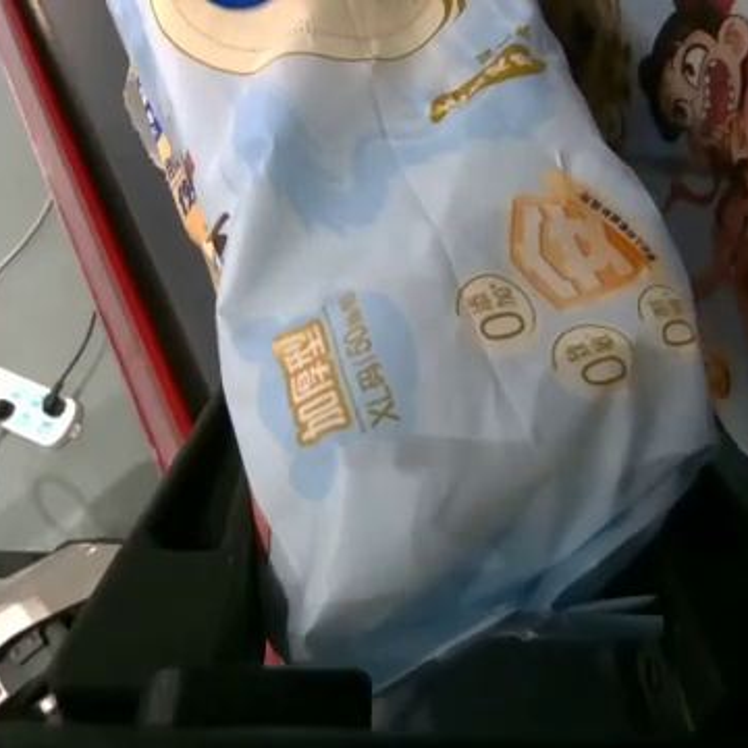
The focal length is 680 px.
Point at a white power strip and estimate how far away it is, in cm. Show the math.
Location: (46, 429)
Endpoints: (17, 433), (39, 386)
Size in the image = √((39 - 17)² + (433 - 386)²) = 52 px
Actual size ≈ 8.9 cm
Distance from the camera = focal length · actual size / size in the image = 680 · 8.9 / 52 = 116.4 cm
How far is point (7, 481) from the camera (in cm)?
114.8
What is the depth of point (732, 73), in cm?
12.5
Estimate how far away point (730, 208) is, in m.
0.137
